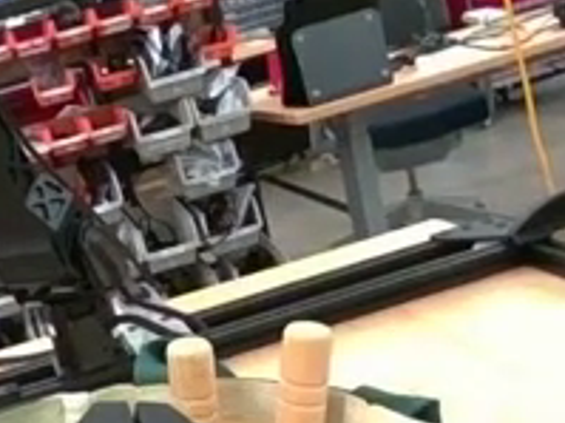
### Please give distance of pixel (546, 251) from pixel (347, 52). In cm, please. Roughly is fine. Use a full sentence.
The distance of pixel (546, 251) from pixel (347, 52) is about 167 centimeters.

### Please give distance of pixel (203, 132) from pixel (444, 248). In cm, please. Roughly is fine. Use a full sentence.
The distance of pixel (203, 132) from pixel (444, 248) is about 155 centimeters.

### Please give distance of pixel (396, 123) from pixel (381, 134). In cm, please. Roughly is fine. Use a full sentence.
The distance of pixel (396, 123) from pixel (381, 134) is about 7 centimeters.

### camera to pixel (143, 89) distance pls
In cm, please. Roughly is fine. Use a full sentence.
The z-distance from the camera to pixel (143, 89) is 233 centimeters.

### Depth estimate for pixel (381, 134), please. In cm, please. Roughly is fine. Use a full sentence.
The depth of pixel (381, 134) is 317 centimeters.

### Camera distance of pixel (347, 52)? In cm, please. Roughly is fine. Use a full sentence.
The distance between the lens and pixel (347, 52) is 242 centimeters.

